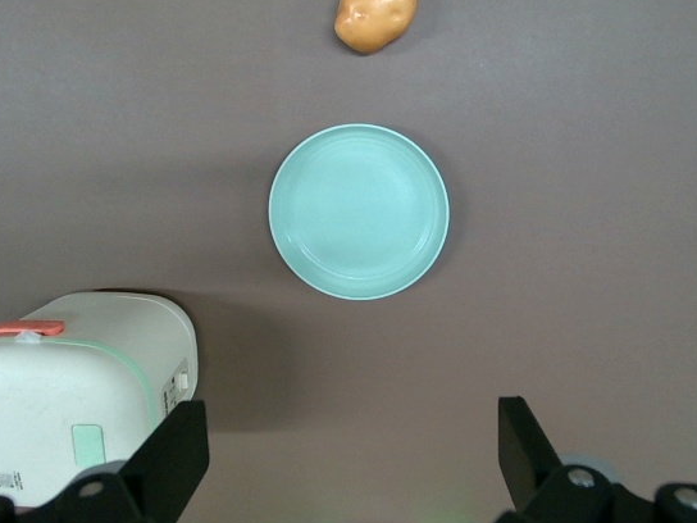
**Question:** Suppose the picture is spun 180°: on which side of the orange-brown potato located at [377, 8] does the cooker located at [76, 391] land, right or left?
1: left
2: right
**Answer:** 2

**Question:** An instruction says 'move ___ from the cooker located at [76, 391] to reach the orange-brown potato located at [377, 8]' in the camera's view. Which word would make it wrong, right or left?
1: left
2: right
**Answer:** 1

